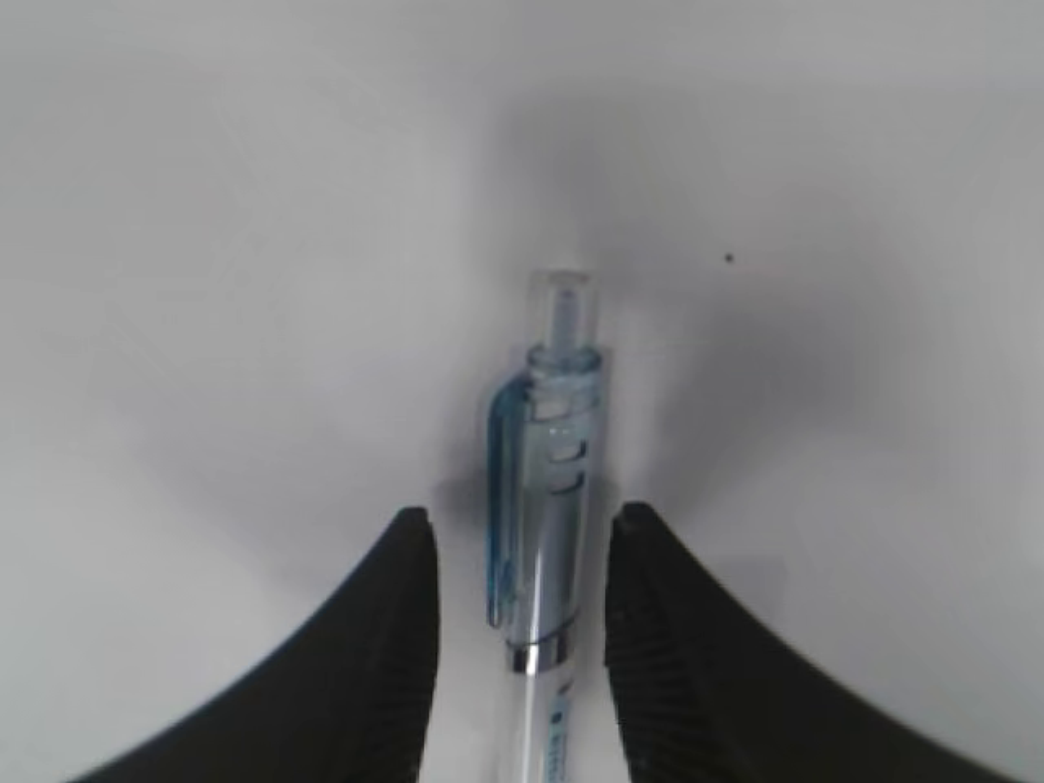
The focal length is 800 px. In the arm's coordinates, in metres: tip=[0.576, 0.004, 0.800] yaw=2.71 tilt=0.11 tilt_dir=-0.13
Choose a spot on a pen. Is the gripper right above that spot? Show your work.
Pen: pixel (552, 488)
Where the gripper would land: (517, 528)
Error right in the picture: about 0.004 m
Error up in the picture: about 0.007 m
Picture right, in the arm's axes = (cos(yaw), sin(yaw)) = (cos(2.71), sin(2.71)) = (-0.908, 0.418)
Picture up, in the arm's axes = (-sin(yaw), cos(yaw)) = (-0.418, -0.908)
Move = error right * picture right + error up * picture up = 0.004 * (-0.908, 0.418) + 0.007 * (-0.418, -0.908) = (-0.007, -0.005) m
Goal = tip + move = (0.576, 0.004) + (-0.007, -0.005) = (0.569, -0.001) m
Distance to move = sqrt((-0.007)^2 + (-0.005)^2) = 0.009 m
Lined up (within 0.02 m)? 0.009 < 0.02, so yes
